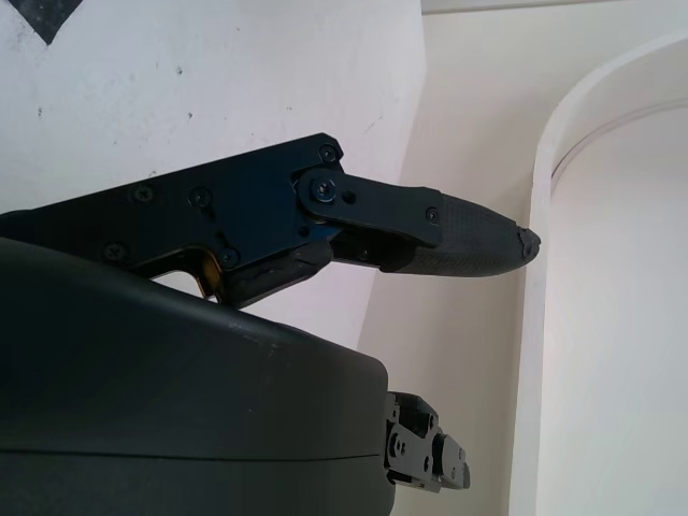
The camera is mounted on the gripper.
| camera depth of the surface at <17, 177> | 0.169m. |
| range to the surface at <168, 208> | 0.076m. |
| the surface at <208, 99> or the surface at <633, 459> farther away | The surface at <633, 459>. |
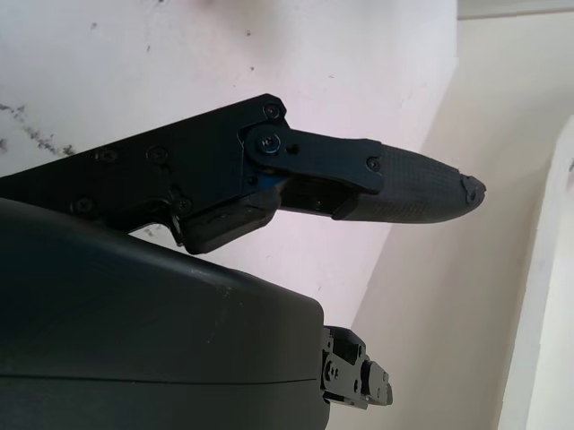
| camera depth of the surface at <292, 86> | 0.326m. |
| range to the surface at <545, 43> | 0.996m. |
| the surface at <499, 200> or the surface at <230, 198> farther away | The surface at <499, 200>. |
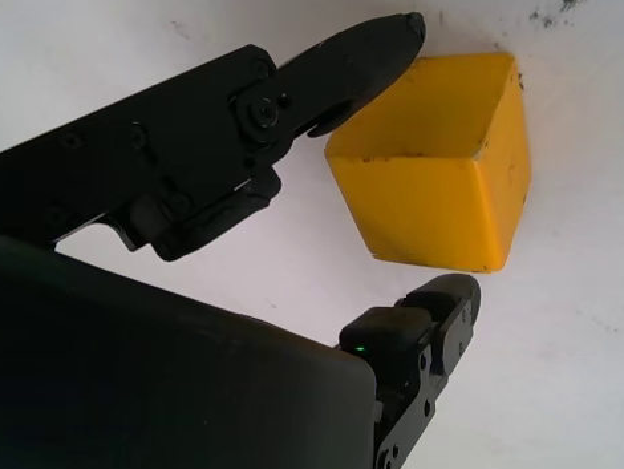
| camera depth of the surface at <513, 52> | 0.148m. |
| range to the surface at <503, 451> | 0.387m. |
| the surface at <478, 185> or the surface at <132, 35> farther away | The surface at <132, 35>. |
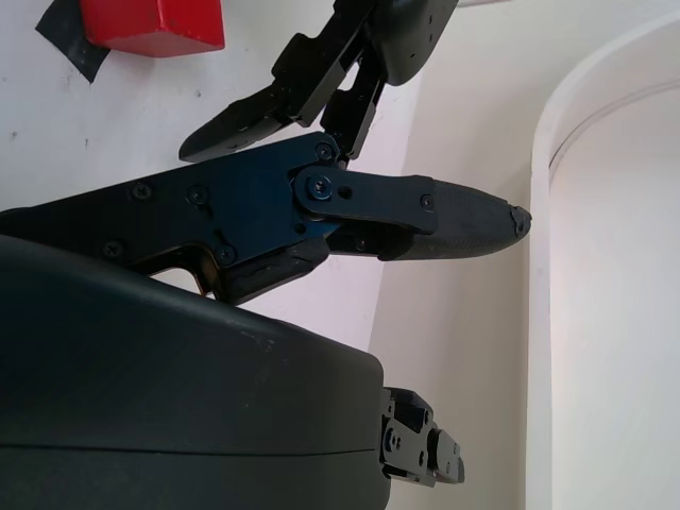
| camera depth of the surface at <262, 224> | 0.084m. |
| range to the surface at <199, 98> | 0.269m. |
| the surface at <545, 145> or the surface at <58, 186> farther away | The surface at <545, 145>. |
